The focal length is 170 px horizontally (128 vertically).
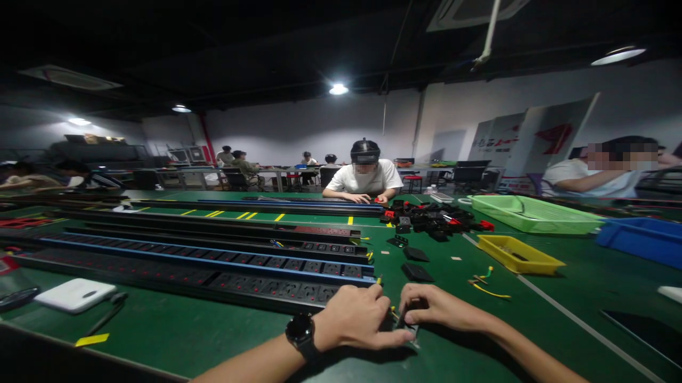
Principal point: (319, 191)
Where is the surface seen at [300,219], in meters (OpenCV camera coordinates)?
(-0.102, 0.195, 0.884)

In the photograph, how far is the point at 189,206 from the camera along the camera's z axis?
1.150 meters

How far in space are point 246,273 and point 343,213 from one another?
57.4 centimetres

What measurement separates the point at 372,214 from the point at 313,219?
0.999 feet

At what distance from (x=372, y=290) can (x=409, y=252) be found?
28.1 centimetres

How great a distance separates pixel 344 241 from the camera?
57.2cm

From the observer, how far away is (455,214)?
2.597 ft

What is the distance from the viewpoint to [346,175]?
127.7 centimetres

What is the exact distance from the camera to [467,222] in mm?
730

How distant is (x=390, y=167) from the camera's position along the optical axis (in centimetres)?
118.1

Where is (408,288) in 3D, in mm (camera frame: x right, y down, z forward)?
(194, 282, 363)

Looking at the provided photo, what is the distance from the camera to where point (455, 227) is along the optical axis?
2.271 ft

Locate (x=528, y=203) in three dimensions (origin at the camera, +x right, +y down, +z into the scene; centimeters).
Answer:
(112.5, 8.3, 89.4)

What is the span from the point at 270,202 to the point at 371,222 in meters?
0.633

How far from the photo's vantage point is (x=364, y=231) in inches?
28.17

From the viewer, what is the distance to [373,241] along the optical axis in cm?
62.1
